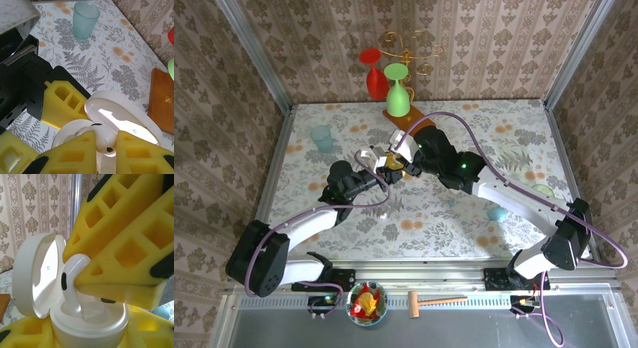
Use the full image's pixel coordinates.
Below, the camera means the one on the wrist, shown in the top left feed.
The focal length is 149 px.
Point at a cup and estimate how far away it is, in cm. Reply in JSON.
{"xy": [85, 16], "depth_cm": 41.3}
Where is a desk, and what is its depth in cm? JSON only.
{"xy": [110, 49], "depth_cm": 52.3}
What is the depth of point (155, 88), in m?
0.480
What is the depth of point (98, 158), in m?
0.097
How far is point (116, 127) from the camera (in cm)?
11.5
